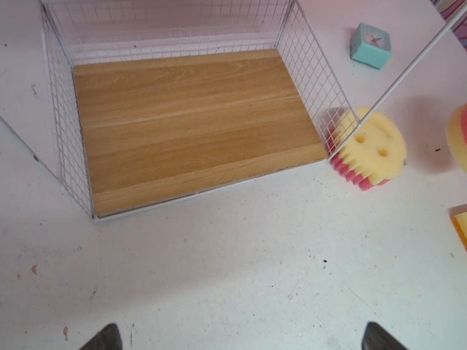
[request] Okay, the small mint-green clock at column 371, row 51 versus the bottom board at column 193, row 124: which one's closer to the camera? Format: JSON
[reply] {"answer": "bottom board"}
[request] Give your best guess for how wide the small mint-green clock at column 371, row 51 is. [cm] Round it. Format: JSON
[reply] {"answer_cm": 7}
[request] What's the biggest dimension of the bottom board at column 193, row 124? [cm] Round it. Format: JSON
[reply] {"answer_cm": 29}
